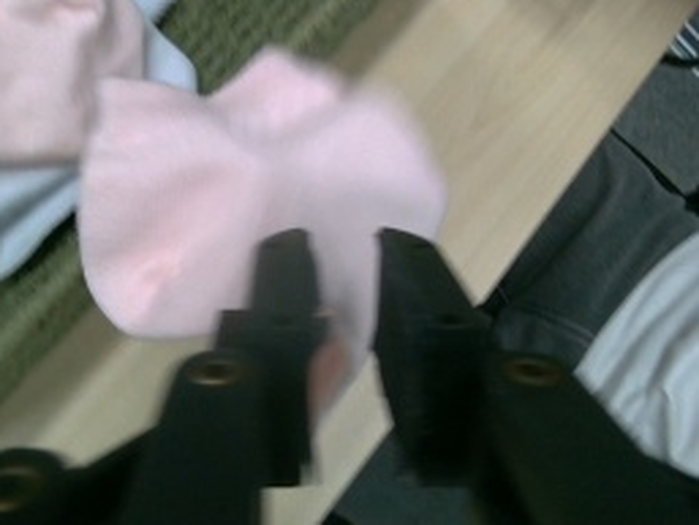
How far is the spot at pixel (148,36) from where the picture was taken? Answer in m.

0.278

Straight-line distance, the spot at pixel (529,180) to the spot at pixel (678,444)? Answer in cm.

20.2

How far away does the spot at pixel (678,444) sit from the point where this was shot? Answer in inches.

16.3

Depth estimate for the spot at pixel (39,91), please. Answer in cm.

23.9

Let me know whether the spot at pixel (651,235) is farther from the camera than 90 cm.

nope

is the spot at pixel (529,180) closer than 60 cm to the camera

yep

